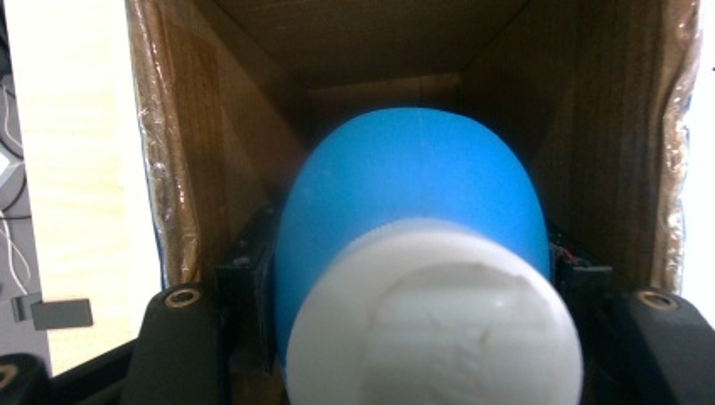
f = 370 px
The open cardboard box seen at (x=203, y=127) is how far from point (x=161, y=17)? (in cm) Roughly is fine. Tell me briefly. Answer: Looks like 2 cm.
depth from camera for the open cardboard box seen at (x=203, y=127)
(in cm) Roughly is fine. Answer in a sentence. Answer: The open cardboard box seen at (x=203, y=127) sits about 8 cm away.
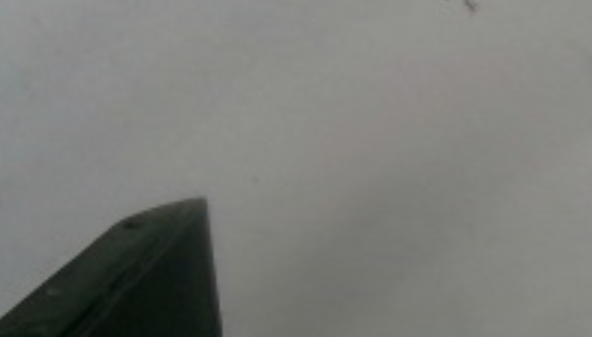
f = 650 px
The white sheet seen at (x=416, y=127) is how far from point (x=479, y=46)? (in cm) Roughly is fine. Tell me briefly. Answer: Looks like 3 cm.
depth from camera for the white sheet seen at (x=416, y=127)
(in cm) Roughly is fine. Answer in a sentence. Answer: The white sheet seen at (x=416, y=127) sits about 18 cm away.
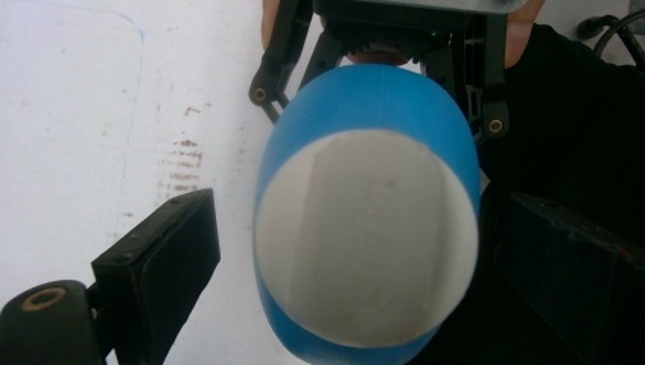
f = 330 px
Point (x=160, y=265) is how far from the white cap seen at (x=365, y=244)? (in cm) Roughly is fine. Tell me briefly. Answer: Looks like 6 cm.
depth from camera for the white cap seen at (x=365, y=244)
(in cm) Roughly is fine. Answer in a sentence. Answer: The white cap seen at (x=365, y=244) sits about 5 cm away.
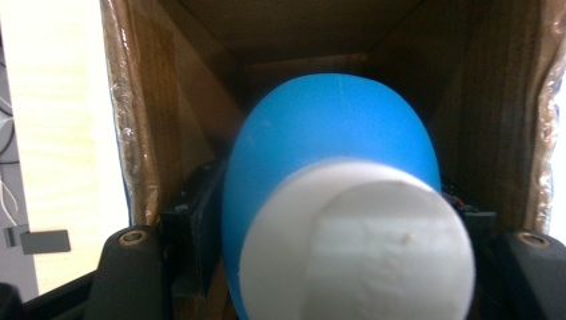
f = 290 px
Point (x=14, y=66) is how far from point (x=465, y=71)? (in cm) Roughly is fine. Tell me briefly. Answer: Looks like 34 cm.
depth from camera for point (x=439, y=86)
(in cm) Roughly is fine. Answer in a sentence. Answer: Point (x=439, y=86) sits about 10 cm away.
